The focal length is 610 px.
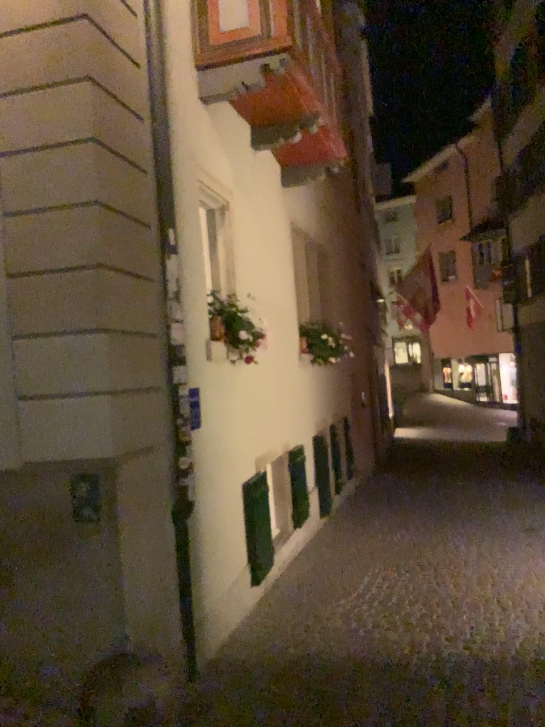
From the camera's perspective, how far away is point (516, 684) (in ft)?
11.2

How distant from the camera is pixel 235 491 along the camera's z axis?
16.2 ft

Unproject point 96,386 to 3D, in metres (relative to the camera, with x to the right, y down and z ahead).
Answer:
(-0.87, 0.15, 3.05)

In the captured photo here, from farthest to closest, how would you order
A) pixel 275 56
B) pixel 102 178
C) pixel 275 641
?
pixel 275 56 > pixel 275 641 > pixel 102 178

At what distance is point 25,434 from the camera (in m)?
3.16

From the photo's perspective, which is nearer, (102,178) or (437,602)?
(102,178)

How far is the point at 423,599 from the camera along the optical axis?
187 inches

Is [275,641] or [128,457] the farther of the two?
[275,641]

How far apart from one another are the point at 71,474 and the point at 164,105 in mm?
2434

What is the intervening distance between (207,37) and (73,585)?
12.6 ft

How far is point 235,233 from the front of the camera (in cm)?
495

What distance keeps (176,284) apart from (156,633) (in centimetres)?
211

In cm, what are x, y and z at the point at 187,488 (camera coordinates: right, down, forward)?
(-52, 82, 377)

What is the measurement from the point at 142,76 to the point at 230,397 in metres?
2.37

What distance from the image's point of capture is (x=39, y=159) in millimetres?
3137

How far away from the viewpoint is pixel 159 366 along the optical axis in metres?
3.54

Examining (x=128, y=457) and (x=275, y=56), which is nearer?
(x=128, y=457)

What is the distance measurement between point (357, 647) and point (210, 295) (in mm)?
2601

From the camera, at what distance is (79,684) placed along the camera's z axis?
302 centimetres

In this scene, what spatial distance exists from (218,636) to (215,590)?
13.5 inches

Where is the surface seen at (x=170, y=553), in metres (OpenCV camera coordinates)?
(-0.54, 1.06, 3.26)

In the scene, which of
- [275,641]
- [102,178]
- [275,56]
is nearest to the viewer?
[102,178]

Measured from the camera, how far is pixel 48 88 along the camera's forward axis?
10.2 ft
